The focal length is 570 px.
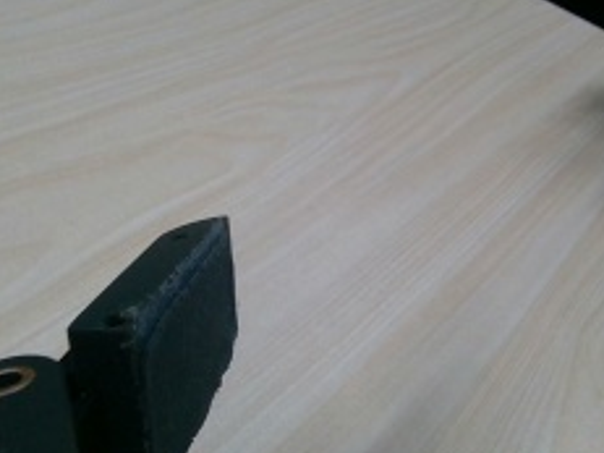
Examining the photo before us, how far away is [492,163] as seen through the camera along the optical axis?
0.267 m

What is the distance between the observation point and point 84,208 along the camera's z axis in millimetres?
210

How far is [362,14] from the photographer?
14.02 inches

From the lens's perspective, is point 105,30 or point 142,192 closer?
point 142,192

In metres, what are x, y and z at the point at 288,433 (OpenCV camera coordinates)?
(-0.003, 0.058, 0.162)

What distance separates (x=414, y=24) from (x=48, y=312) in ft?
0.913

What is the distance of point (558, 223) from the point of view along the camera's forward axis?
24.2 cm

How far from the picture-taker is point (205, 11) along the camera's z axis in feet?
1.060

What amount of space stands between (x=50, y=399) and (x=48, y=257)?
0.140 metres

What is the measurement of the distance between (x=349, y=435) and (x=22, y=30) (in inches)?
9.43

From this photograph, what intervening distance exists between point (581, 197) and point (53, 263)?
0.738 ft

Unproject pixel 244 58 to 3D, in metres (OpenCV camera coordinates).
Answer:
(-0.028, -0.086, 0.295)

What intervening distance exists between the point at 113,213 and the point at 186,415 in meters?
0.142

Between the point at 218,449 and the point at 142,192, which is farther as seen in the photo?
the point at 142,192

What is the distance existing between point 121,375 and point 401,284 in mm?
148

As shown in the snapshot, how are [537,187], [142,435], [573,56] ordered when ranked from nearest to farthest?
1. [142,435]
2. [537,187]
3. [573,56]

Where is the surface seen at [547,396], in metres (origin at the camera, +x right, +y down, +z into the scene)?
(0.082, 0.057, 0.180)

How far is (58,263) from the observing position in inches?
7.59

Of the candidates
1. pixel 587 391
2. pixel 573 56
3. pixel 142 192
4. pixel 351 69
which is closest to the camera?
pixel 587 391

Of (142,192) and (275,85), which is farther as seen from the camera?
(275,85)

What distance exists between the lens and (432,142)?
0.888 ft

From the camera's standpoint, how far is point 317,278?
202 millimetres

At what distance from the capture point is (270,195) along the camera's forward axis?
0.750 feet
